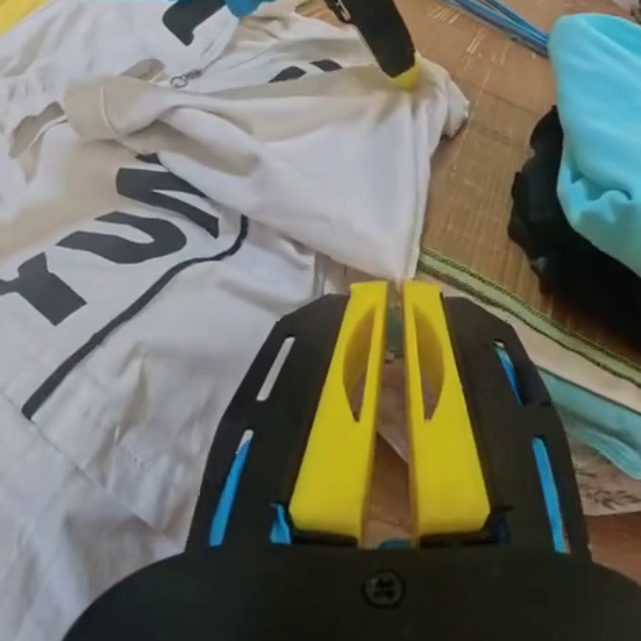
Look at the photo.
What's the distance from my viewpoint to the point at [79, 208]?
207 millimeters.

What's the distance from my viewpoint to the point at [472, 313]?
96 millimeters.

What's the distance from my viewpoint to the point at [540, 63]?
418 millimeters.

What's the distance from my viewpoint to the point at [585, 131]?
165 millimeters.

What's the distance from my viewpoint to the point at [572, 66]?
194 millimeters.

